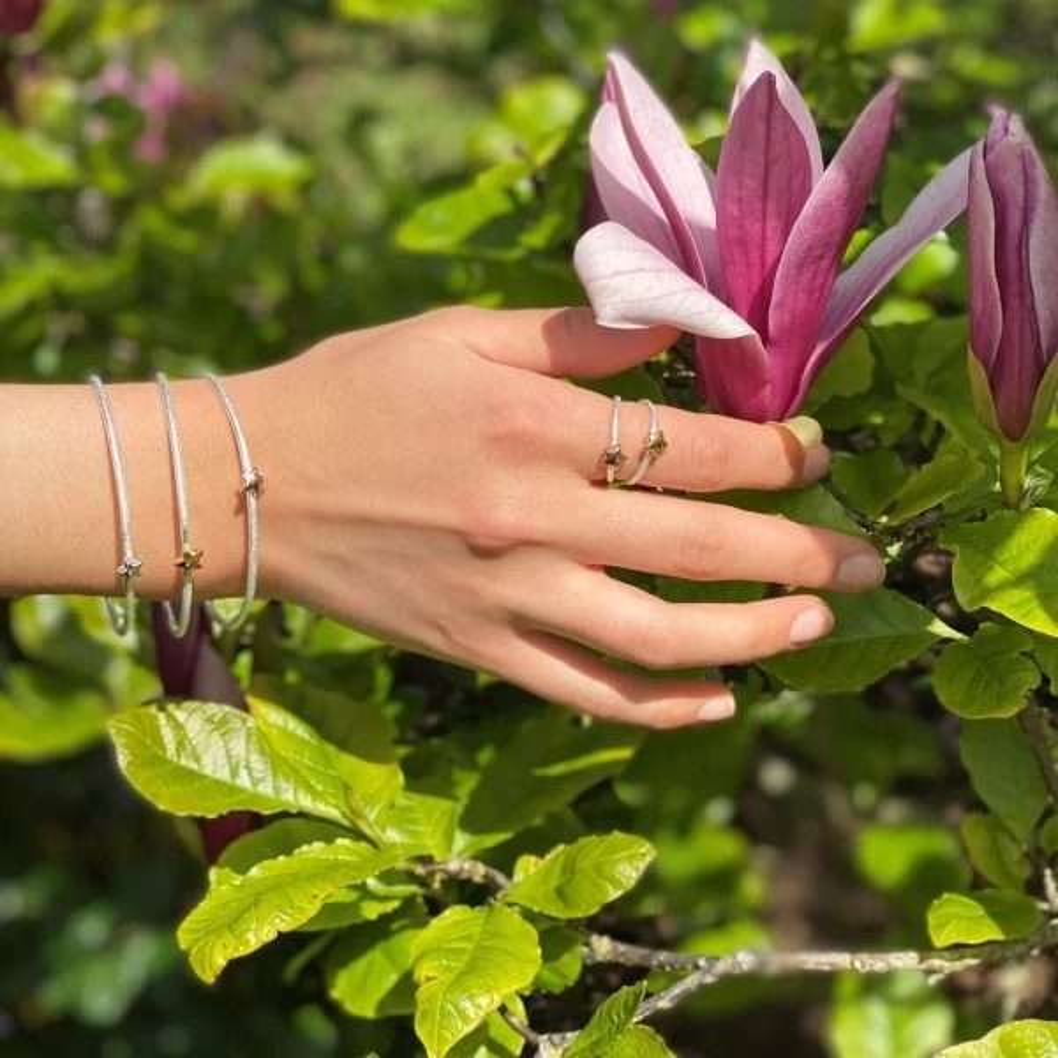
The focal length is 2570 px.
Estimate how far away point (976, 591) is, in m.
0.65
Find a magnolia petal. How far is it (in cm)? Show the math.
Position in the image: (826, 244)
Opposite edges: (773, 381), (893, 81)
Apparent size = √((893 − 773)² + (381 − 81)²) = 323 px
Real size ≈ 8.0 cm
Depth = focal length × real size ÷ apparent size = 2570 × 8.0 ÷ 323 = 63.7 cm
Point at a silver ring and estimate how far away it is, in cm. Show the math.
Position in the image: (649, 447)
Opposite edges: (637, 484), (656, 408)
Apparent size = √((656 − 637)² + (484 − 408)²) = 78 px
Real size ≈ 1.9 cm
Depth = focal length × real size ÷ apparent size = 2570 × 1.9 ÷ 78 = 62.6 cm
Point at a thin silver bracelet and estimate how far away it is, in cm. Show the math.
Position in the image: (253, 514)
Opposite edges: (214, 374), (244, 621)
Apparent size = √((244 − 214)² + (621 − 374)²) = 249 px
Real size ≈ 6.4 cm
Depth = focal length × real size ÷ apparent size = 2570 × 6.4 ÷ 249 = 66.1 cm
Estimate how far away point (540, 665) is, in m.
0.66
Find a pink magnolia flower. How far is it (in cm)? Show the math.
Position in the image: (746, 231)
Opposite edges: (595, 186), (894, 270)
Apparent size = √((894 − 595)² + (270 − 186)²) = 311 px
Real size ≈ 7.8 cm
Depth = focal length × real size ÷ apparent size = 2570 × 7.8 ÷ 311 = 64.5 cm
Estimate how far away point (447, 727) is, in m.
0.81
